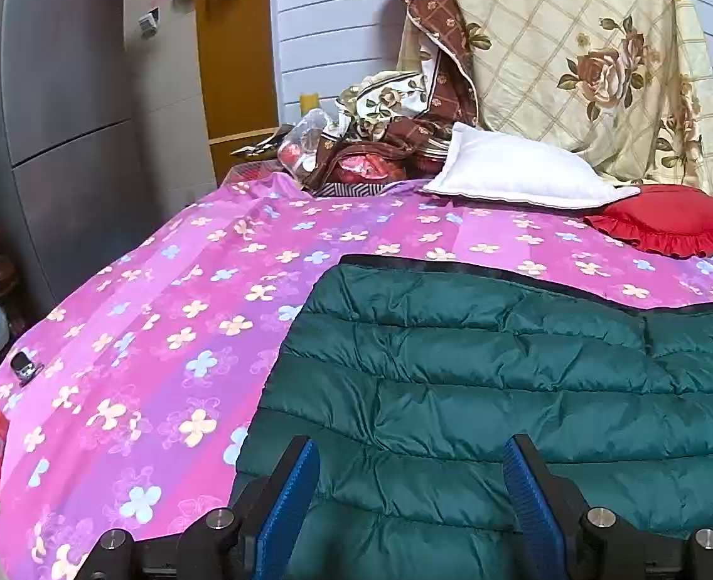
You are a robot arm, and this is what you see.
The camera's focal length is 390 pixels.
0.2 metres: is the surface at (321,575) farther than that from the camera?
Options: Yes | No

No

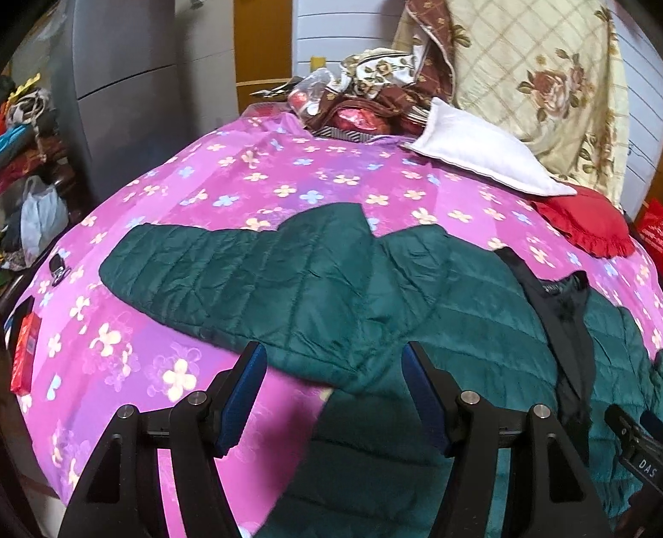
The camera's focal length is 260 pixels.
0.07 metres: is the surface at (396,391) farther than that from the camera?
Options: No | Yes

Yes

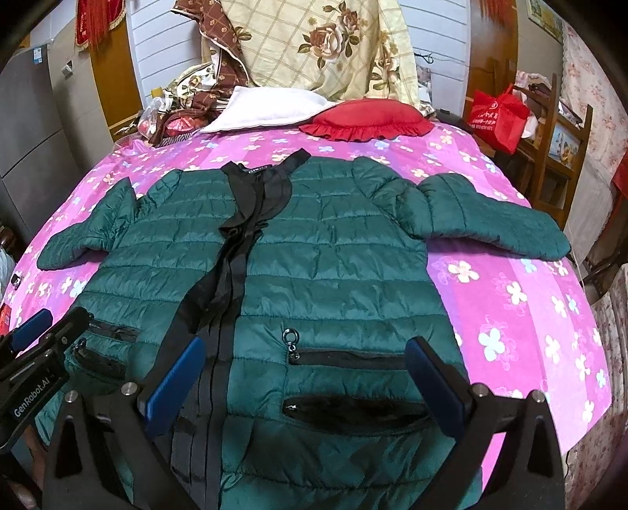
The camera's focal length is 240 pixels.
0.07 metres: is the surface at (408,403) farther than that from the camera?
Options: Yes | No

Yes

